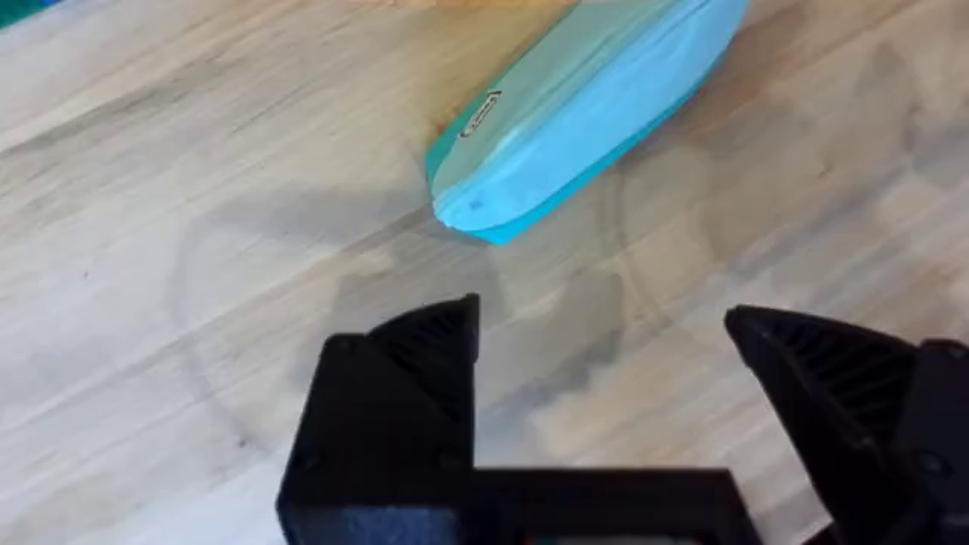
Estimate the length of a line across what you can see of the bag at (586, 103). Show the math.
True size ≈ 8.8 cm
Endpoints: (533, 45), (628, 149)
Size in the image = √((628 - 533)² + (149 - 45)²) = 141 px
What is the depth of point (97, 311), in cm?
32.1
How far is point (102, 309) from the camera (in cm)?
32.1
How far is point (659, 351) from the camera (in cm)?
38.8
